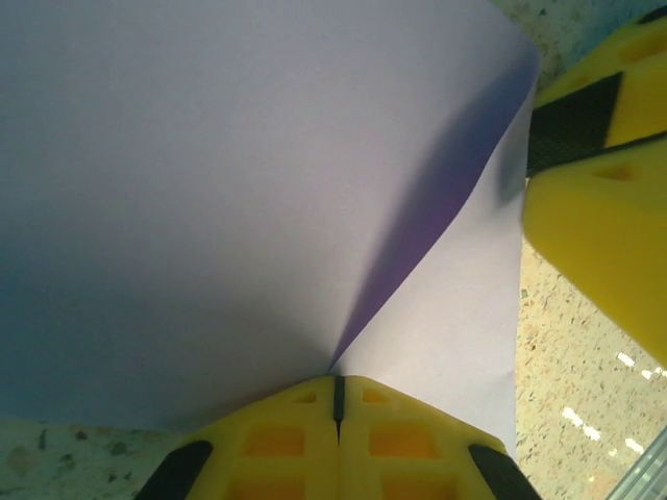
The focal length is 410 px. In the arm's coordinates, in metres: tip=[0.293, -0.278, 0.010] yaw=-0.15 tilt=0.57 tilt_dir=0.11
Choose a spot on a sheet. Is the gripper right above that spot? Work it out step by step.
Sheet: pixel (210, 188)
Spot straight below the gripper: (335, 394)
Error right in the image ≈ -0.024 m
Error up in the image ≈ 0.051 m
Image right, in the arm's axes = (cos(yaw), sin(yaw)) = (cos(-0.15), sin(-0.15)) = (0.989, -0.149)
Image up, in the arm's axes = (-sin(yaw), cos(yaw)) = (0.149, 0.989)
Move = error right × image right + error up × image up = -0.024 × (0.989, -0.149) + 0.051 × (0.149, 0.989) = (-0.016, 0.054) m
Goal = tip + move = (0.293, -0.278) + (-0.016, 0.054) = (0.277, -0.224) m
Distance to move = √((-0.016)² + 0.054²) = 0.056 m
Lined up (within 0.02 m)? 0.056 ≥ 0.02, so no
